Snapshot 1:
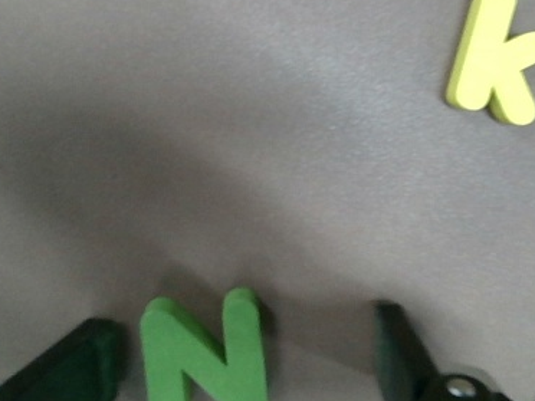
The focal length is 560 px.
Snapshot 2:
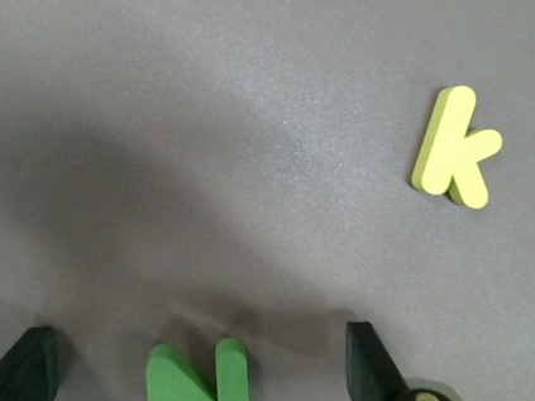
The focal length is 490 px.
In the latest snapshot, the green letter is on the left.
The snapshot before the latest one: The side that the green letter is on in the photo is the left.
